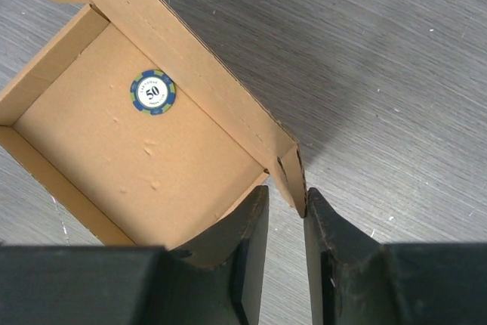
From the viewpoint of someone looking back toward the camera, is the blue-and-white poker chip @ <153, 91> on their right or left?
right
To put the blue-and-white poker chip @ <153, 91> at the image centre by turning the camera, should the camera turn right or left?
left
Which way should the wrist camera pan, right or left, to bring the cardboard @ <149, 174> to the middle of the image?
left
